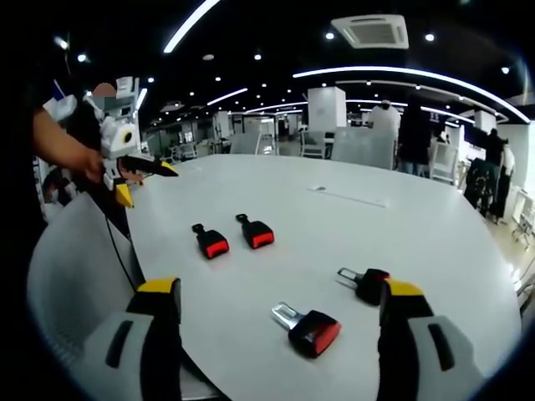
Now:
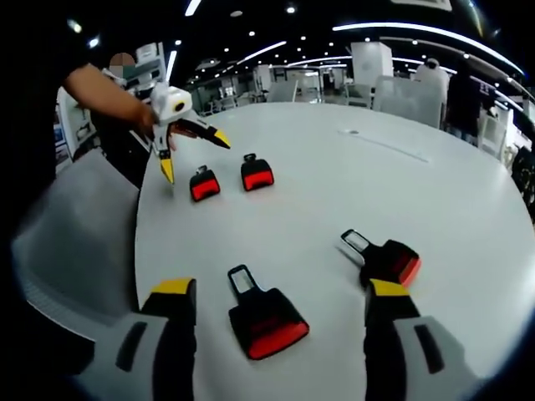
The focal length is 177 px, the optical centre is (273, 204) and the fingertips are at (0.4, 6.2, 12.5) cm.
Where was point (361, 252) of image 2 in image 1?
[354, 280]
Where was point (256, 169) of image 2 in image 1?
[259, 231]
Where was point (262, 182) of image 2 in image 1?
[265, 241]
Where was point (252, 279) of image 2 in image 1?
[293, 309]
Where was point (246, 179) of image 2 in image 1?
[252, 239]
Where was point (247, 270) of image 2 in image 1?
[286, 304]
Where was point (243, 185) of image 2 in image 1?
[248, 243]
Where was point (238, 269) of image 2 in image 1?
[279, 305]
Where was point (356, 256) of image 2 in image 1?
[351, 283]
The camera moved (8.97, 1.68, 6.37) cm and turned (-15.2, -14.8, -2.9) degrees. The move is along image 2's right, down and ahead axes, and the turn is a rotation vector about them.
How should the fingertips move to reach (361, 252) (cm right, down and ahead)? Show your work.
Match in image 1: (354, 280)
Lens distortion: too large to triangulate
Estimated depth ≈ 14.7 cm
Right of the camera ≈ 8.3 cm
Down from the camera ≈ 4.6 cm
Offset = (right, down, depth) - fingertips = (8.3, 4.6, 14.7) - (0.4, 6.2, 12.5) = (7.9, -1.6, 2.2) cm
Between the fingers? no
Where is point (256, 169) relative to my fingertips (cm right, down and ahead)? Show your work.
Match in image 1: (259, 231)
Lens distortion: small
With the camera's turn undone = (259, 231) rotated by (15.2, 14.8, 2.9) degrees = (305, 184)
Parallax in x = 305 - 256 = 49 px
Pixels from centre = 305 - 273 = 32 px
Depth = (focal length * move right - pixels from centre * move ahead) / parallax = (177 * 8.97 - 32 * 6.37) / 49 = (1587.69 - 203.84) / 49 = 1383.85 / 49 = 28.2 cm
Right of the camera = (x - centre x) * depth / focal length = (256 - 273) * 28.2 / 177 = -2.7 cm
Down from the camera = (y - centre y) * depth / focal length = (169 - 204) * 28.2 / 177 = -5.6 cm
Offset = (right, down, depth) - fingertips = (-2.7, -5.6, 28.2) - (0.4, 6.2, 12.5) = (-3.1, -11.8, 15.7) cm
Between the fingers? no
